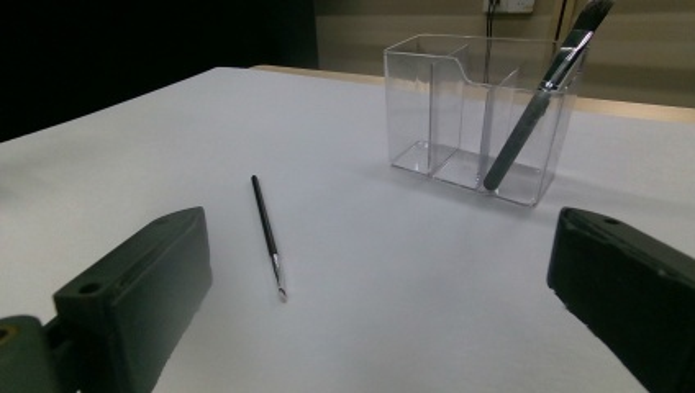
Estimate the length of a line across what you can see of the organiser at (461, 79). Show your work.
True size ≈ 11.4 cm
Edges: (452, 183), (489, 37)
Size in the image = √((489 - 452)² + (183 - 37)²) = 151 px
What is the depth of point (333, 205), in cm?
28.1
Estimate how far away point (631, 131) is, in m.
0.328
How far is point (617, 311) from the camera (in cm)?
6.4
